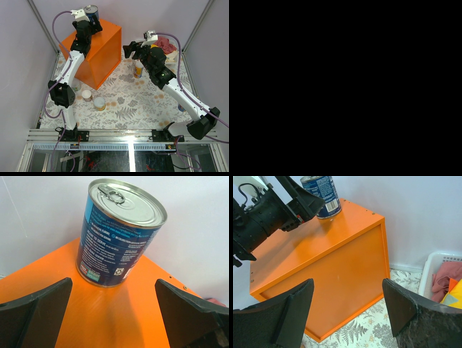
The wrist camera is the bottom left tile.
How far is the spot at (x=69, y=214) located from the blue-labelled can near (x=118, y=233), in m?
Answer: About 0.214 meters
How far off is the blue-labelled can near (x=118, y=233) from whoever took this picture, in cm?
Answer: About 12.6 centimeters
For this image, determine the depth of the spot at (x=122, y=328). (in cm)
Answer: About 17.0 centimeters
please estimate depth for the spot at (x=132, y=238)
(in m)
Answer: About 0.128 meters
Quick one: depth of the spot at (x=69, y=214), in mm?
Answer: About 297 millimeters
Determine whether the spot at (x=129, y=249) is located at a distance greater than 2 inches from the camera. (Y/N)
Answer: Y
